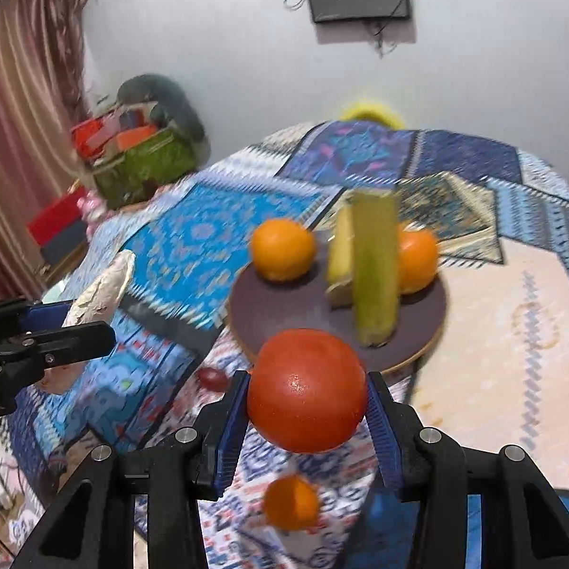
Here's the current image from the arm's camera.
width of the red tomato at column 307, row 389?
0.042 m
Would you say the red tomato at column 307, row 389 or the dark plate is farther from the camera?
the dark plate
